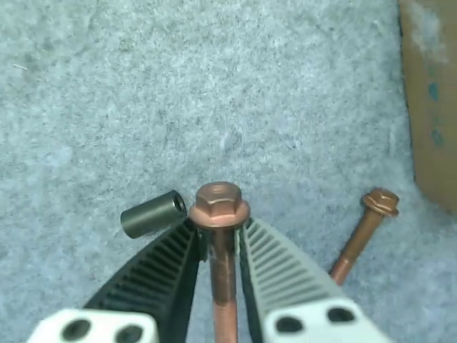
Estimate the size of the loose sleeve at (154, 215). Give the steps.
Actual size ≈ 3.7 cm
Endpoints: (123, 229), (184, 203)
Apparent size = sqrt((184 - 123)^2 + (229 - 203)^2) = 66 px
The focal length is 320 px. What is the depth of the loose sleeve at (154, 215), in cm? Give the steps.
Depth = focal length * actual size / apparent size = 320 * 3.7 / 66 = 17.9 cm
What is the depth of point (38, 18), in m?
0.163
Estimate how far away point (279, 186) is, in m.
0.188
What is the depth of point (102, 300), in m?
0.081
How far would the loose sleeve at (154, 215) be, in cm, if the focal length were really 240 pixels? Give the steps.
Depth = focal length * actual size / apparent size = 240 * 3.7 / 66 = 13.5 cm
